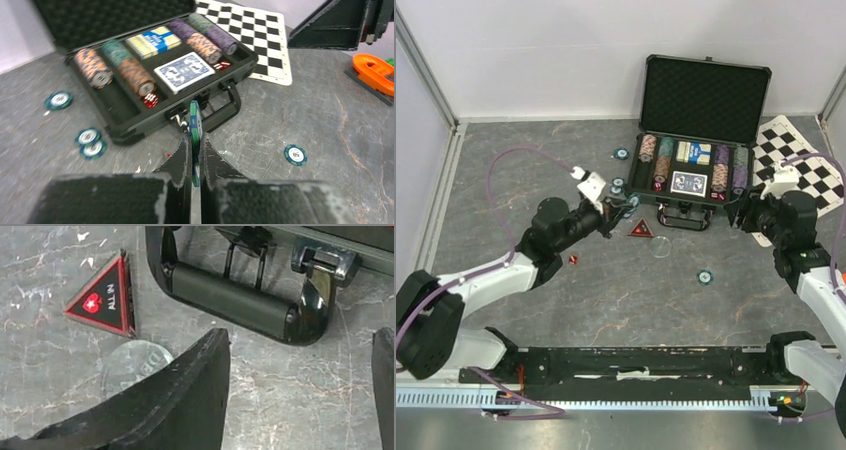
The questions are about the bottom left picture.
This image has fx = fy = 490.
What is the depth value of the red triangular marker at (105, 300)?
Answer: Around 14.9 in.
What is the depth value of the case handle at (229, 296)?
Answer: Around 12.2 in.
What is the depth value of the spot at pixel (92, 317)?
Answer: Around 15.0 in.
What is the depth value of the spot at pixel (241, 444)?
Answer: Around 12.3 in.
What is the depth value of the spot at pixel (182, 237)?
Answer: Around 14.2 in.
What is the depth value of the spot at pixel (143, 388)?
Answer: Around 4.0 in.
